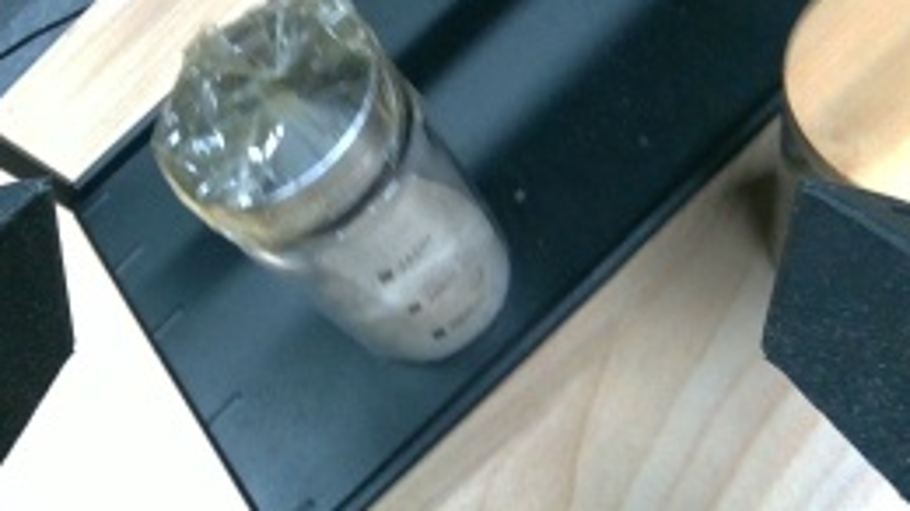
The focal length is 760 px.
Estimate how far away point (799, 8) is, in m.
0.240
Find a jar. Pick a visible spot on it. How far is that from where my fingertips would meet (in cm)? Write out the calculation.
Where the fingertips would meet: at (421, 220), depth: about 11.2 cm
Jar: at (306, 159), depth: about 15.6 cm
Forward = object depth - fingertip depth = 15.6 - 11.2 = 4.4 cm
Right of the fingertips: about -2.0 cm
Down from the fingertips: about -1.2 cm
Total distance = sqrt(forward^2 + right^2 + down^2) = sqrt(4.4^2 + (-2.0)^2 + (-1.2)^2) = 5.0 cm
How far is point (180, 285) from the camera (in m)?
0.300
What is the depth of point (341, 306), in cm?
20.1
